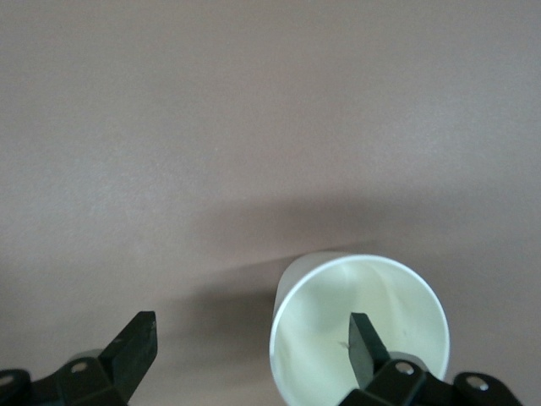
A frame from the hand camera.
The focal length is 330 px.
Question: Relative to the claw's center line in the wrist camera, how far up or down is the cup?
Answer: Up: 6 millimetres.

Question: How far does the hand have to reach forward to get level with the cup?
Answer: 53 millimetres.

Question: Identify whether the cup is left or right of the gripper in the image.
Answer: Right.

